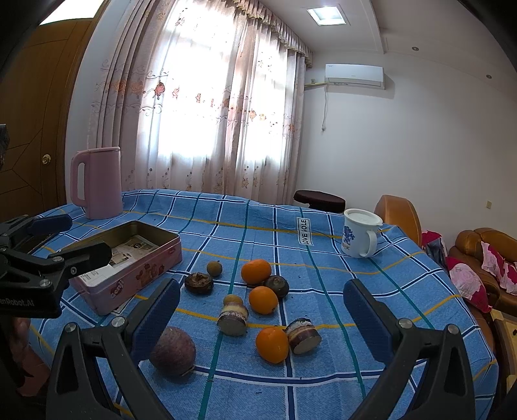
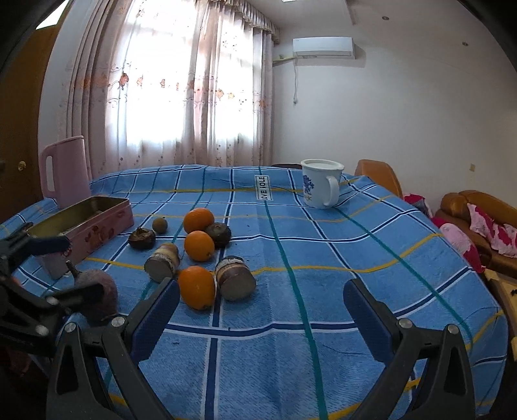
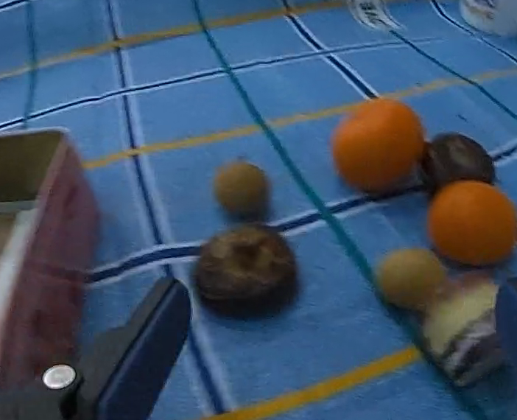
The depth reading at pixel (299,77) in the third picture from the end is 207 centimetres.
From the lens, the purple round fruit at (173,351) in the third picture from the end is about 13 centimetres away.
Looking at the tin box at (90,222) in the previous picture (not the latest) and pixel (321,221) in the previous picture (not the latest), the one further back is pixel (321,221) in the previous picture (not the latest).
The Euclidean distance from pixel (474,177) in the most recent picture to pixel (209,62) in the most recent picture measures 22 centimetres.
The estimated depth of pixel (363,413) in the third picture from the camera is 14 centimetres.
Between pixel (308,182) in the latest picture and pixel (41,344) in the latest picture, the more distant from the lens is pixel (308,182) in the latest picture.
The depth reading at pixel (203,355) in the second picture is 12 centimetres.
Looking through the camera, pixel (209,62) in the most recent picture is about 33 centimetres away.
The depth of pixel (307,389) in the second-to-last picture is 9 centimetres.
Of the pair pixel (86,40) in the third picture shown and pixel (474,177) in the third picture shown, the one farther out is pixel (86,40) in the third picture shown.
